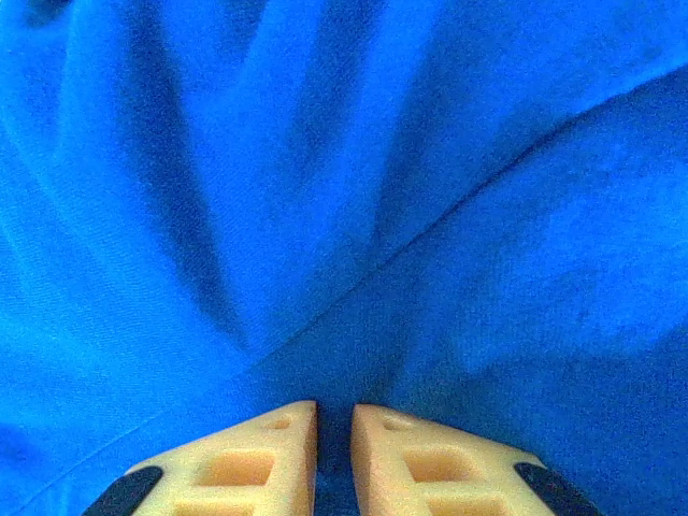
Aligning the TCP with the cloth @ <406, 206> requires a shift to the right.
